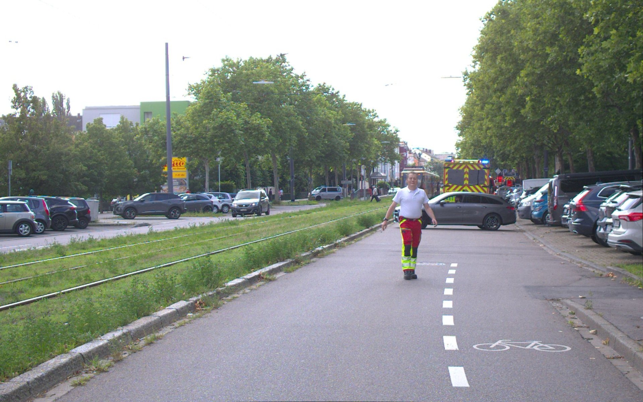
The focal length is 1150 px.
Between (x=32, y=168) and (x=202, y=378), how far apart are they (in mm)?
60378

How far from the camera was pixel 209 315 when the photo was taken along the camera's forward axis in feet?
42.7

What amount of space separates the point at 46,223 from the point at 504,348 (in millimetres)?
36538

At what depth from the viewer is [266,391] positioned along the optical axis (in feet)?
27.3

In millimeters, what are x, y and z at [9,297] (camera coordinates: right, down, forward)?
(-4304, 1395, 15949)

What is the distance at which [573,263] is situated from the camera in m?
23.1

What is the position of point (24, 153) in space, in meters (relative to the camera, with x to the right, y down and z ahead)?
(-17.17, -2.50, 66.89)

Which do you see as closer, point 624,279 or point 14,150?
point 624,279

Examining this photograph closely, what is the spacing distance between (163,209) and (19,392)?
60041 mm

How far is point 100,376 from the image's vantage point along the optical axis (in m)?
8.91

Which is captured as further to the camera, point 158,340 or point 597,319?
point 597,319

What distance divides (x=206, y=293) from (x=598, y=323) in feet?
16.2

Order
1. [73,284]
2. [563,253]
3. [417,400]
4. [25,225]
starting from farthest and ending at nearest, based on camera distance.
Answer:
1. [25,225]
2. [563,253]
3. [73,284]
4. [417,400]

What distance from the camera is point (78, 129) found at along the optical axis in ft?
229

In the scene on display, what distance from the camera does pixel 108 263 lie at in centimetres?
2249

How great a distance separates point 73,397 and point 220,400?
3.44 ft

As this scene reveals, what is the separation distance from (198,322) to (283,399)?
4553mm

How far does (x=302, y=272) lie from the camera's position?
19903mm

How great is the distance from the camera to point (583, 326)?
12.4 meters

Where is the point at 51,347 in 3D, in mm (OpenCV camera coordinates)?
(-2154, 1203, 9235)

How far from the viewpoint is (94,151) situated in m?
71.1

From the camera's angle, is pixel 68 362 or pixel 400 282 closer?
pixel 68 362

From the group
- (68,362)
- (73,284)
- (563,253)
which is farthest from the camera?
(563,253)
